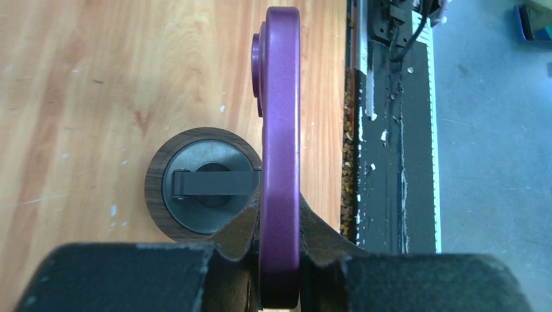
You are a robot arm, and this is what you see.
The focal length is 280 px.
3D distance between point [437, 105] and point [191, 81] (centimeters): 32.9
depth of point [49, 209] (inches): 8.0
